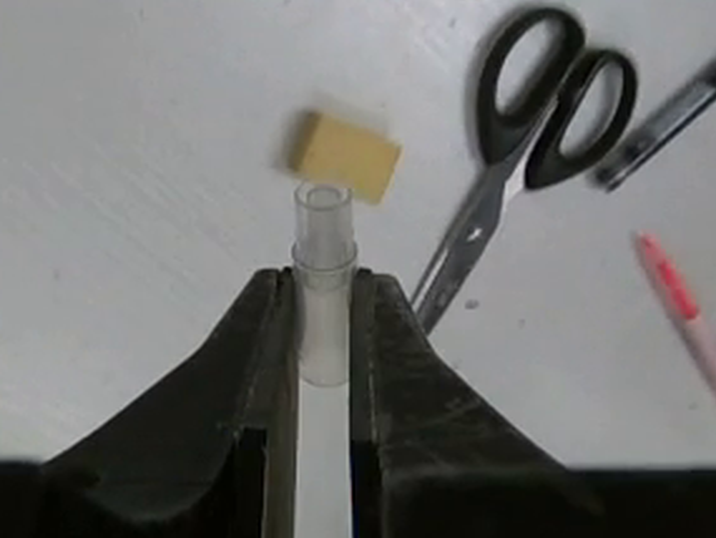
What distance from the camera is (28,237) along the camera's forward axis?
0.30 m

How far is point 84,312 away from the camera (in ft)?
1.05

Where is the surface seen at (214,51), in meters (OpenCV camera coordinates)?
(-0.045, -0.069, 0.308)

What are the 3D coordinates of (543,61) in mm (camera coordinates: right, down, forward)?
(68, -76, 353)

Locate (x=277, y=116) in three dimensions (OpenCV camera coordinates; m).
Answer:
(-0.026, -0.050, 0.322)

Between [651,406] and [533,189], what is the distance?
12.3 centimetres

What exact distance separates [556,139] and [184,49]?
0.14 m

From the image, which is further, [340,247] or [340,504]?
[340,247]

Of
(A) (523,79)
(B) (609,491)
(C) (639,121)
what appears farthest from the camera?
(C) (639,121)

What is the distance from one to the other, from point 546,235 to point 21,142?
194 mm

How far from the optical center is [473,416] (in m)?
0.09

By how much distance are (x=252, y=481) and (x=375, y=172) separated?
0.848ft

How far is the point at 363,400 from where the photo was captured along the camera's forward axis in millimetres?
95

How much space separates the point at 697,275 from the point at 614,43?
0.11m

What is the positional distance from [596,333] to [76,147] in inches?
8.58

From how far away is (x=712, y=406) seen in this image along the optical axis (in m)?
0.44

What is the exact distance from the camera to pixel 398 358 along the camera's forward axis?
0.11 m

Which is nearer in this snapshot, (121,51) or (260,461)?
(260,461)

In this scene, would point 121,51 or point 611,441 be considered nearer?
point 121,51

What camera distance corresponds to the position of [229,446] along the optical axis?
0.08 metres

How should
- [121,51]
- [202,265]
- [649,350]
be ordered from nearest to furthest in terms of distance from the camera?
1. [121,51]
2. [202,265]
3. [649,350]

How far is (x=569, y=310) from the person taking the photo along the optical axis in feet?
1.29

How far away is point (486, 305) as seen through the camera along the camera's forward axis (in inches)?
14.83
